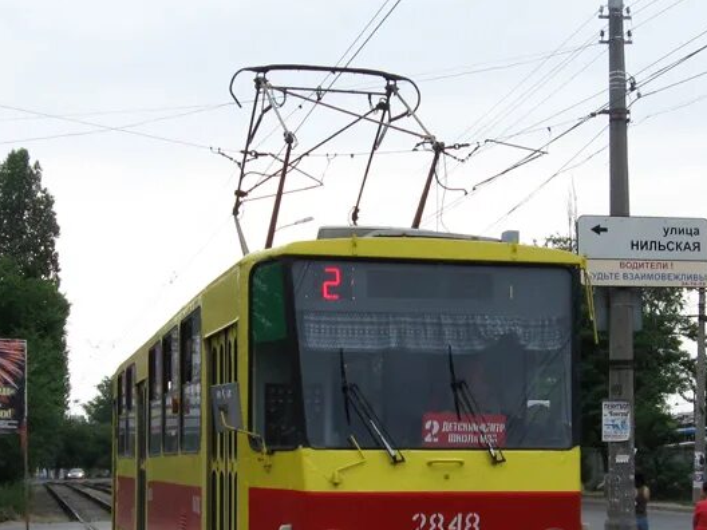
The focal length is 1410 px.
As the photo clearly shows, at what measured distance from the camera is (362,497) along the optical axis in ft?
29.7

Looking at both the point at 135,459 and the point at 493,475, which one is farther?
the point at 135,459

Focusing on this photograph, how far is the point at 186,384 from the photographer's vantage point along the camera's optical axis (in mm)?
12785

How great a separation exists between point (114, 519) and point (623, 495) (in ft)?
30.7

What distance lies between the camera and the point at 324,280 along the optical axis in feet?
31.2

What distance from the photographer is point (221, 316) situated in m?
10.7

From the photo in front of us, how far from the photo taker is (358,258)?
9.60 metres

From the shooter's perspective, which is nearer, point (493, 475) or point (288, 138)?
point (493, 475)

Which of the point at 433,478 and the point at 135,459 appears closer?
the point at 433,478

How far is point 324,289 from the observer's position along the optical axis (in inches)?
374

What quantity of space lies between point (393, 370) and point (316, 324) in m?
0.59

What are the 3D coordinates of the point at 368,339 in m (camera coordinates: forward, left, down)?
(9.44, -0.10, 0.50)

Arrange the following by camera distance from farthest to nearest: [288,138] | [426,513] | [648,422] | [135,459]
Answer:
[648,422]
[135,459]
[288,138]
[426,513]

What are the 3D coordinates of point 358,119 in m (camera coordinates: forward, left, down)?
(16.19, -0.05, -1.65)

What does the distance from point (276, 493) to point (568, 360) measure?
2238mm

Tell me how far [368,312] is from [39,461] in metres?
62.6

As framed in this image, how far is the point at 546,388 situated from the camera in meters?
9.66

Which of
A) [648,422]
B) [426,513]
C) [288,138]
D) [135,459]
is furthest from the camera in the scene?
[648,422]

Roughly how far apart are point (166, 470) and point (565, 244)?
5106cm

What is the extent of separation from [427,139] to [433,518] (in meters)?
6.61

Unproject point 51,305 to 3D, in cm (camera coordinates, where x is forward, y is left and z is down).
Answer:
(7756, 1658, 226)

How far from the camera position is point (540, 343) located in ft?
31.8

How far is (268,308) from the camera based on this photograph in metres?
9.55
